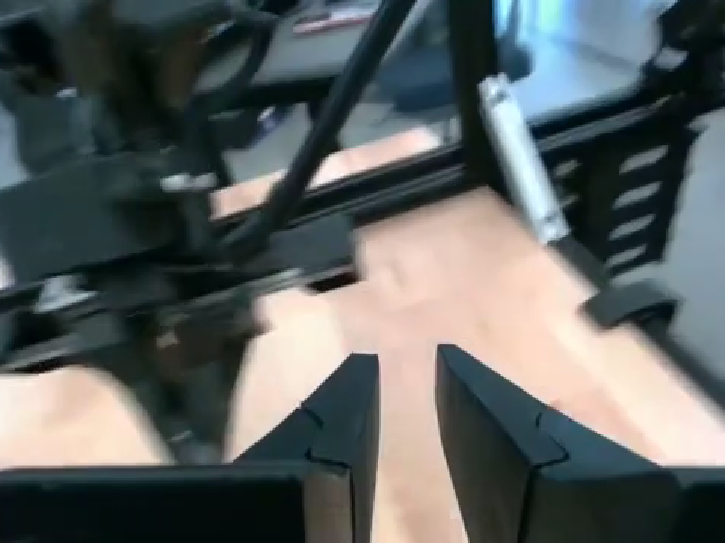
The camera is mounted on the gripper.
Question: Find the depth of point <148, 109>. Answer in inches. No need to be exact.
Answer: Approximately 7 in

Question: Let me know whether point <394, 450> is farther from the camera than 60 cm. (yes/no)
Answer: No

